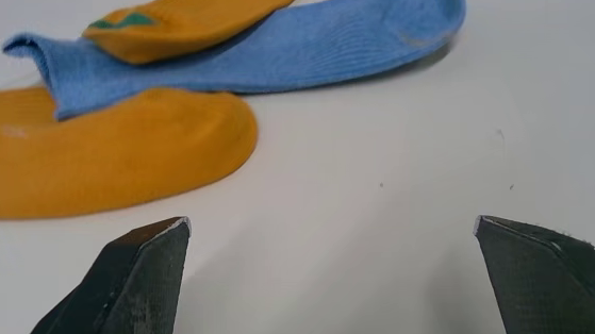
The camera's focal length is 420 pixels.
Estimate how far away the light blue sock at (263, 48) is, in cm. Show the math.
Real size ~ 19.3 cm
Endpoints: (42, 77), (462, 22)
Size in the image = sqrt((462 - 42)**2 + (77 - 22)**2) = 424 px
Depth = focal length * real size / size in the image = 420 * 19.3 / 424 = 19.1 cm
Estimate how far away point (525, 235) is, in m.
0.079
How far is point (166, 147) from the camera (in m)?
0.154
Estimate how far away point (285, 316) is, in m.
0.117
